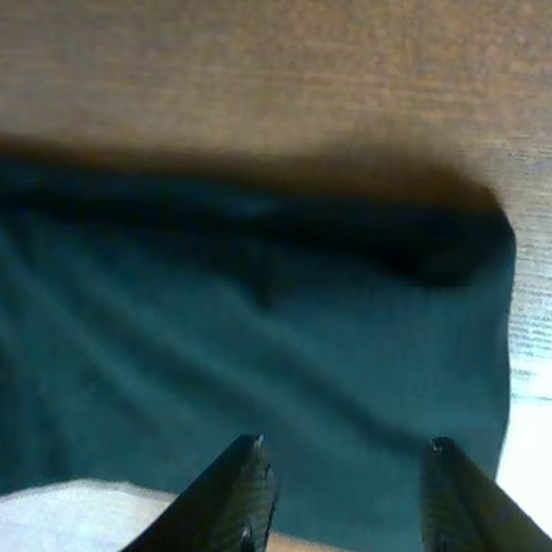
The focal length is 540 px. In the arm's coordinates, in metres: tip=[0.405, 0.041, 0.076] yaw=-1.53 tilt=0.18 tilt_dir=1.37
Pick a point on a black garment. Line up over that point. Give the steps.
Black garment: at (122, 317)
Spot straight below the gripper: (383, 303)
Gap right in the image ≈ -0.085 m
Gap up in the image ≈ -0.014 m
Image right, in the arm's axes = (cos(yaw), sin(yaw)) = (cos(-1.53), sin(-1.53)) = (0.041, -0.999)
Image up, in the arm's axes = (-sin(yaw), cos(yaw)) = (0.999, 0.041)
Move = gap right × image right + gap up × image up = -0.085 × (0.041, -0.999) + (-0.014) × (0.999, 0.041) = (-0.017, 0.084) m
New position = tip + move = (0.405, 0.041) + (-0.017, 0.084) = (0.388, 0.125) m
Length of the move = √((-0.017)² + 0.084²) = 0.086 m
Already lined up (within 0.02 m)? 0.086 ≥ 0.02, so no
